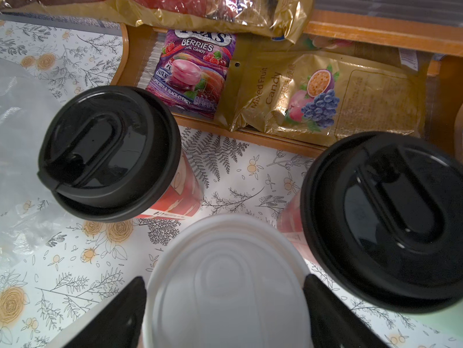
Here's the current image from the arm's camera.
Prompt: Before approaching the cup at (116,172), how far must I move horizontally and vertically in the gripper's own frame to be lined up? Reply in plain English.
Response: To center the cup at (116,172) on the tool axis, the gripper moves 0.062 m to the left and 0.040 m up.

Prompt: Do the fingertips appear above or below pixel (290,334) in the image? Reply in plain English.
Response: In the image, the fingertips are above pixel (290,334).

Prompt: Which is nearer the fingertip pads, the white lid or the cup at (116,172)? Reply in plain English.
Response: Weighing the white lid against the cup at (116,172), the one closer to the hand is the white lid.

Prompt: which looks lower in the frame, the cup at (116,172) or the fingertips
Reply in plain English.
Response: In the frame, the fingertips appear lower than the cup at (116,172).

